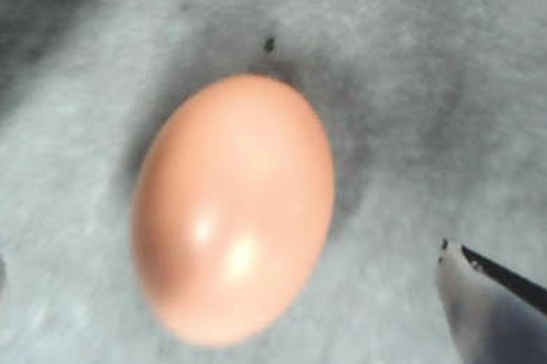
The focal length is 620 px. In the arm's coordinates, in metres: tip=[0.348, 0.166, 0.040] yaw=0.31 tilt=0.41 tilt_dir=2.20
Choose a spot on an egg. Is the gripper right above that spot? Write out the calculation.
Egg: pixel (235, 210)
Spot straight below the gripper: (222, 254)
Error right in the image ≈ 0.003 m
Error up in the image ≈ 0.010 m
Image right, in the arm's axes = (cos(yaw), sin(yaw)) = (cos(0.31), sin(0.31)) = (0.952, 0.305)
Image up, in the arm's axes = (-sin(yaw), cos(yaw)) = (-0.305, 0.952)
Move = error right × image right + error up × image up = 0.003 × (0.952, 0.305) + 0.010 × (-0.305, 0.952) = (0.000, 0.010) m
Goal = tip + move = (0.348, 0.166) + (0.000, 0.010) = (0.348, 0.176) m
Distance to move = √(0.000² + 0.010²) = 0.010 m
Lined up (within 0.02 m)? 0.010 < 0.02, so yes
